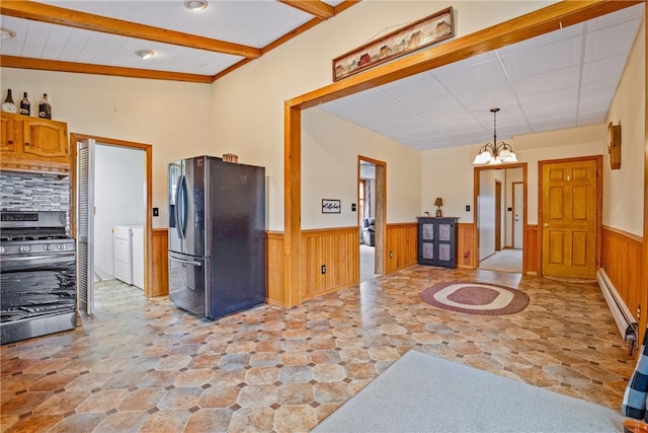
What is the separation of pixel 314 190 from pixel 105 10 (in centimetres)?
278

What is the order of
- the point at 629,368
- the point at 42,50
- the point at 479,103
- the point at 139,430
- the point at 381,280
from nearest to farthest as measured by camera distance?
the point at 139,430 → the point at 629,368 → the point at 42,50 → the point at 479,103 → the point at 381,280

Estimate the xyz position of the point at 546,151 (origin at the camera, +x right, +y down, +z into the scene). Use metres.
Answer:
(4.05, -1.18, 5.73)

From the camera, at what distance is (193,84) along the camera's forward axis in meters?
4.63

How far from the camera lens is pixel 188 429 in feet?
5.60

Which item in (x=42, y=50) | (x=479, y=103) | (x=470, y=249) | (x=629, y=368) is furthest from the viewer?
(x=470, y=249)

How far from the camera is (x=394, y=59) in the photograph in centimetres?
265

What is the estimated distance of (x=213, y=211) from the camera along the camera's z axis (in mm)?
3395

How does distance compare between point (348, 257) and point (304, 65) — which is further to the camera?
point (348, 257)

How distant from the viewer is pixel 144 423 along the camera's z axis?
1757 mm

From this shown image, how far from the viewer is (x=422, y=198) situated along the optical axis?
7.22 meters

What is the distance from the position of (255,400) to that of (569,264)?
19.5 ft

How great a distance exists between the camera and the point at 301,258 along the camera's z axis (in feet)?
13.3

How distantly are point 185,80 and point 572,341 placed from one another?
215 inches

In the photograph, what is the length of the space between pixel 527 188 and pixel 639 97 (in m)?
3.54

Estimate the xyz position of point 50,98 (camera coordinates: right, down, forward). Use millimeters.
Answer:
(-3041, -1304, 3488)

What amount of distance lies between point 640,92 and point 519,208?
819 cm

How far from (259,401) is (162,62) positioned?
157 inches

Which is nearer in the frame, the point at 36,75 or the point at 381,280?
the point at 36,75

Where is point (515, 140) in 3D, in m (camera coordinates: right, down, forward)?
(3.67, -1.45, 6.00)

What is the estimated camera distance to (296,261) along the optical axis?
379cm

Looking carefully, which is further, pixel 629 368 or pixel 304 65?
pixel 304 65

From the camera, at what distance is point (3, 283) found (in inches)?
111
